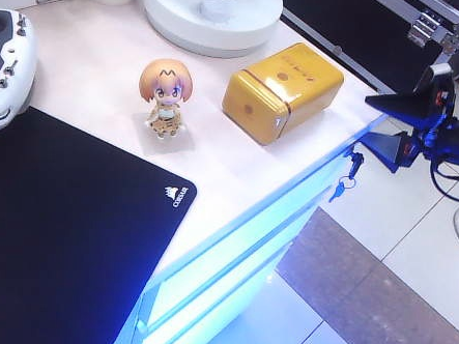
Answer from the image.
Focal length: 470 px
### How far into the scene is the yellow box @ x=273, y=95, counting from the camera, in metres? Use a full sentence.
The distance between the lens and the yellow box @ x=273, y=95 is 0.542 m.

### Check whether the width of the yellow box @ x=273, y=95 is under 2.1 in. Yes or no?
No.

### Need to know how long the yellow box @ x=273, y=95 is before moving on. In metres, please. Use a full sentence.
In real life, the yellow box @ x=273, y=95 is about 0.142 m long.

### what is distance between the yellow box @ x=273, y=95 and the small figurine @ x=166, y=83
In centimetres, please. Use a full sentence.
Taking depth into account, the yellow box @ x=273, y=95 and the small figurine @ x=166, y=83 are 13.6 cm apart.

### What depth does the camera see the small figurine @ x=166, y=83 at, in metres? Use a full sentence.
The small figurine @ x=166, y=83 is at a depth of 0.475 m.

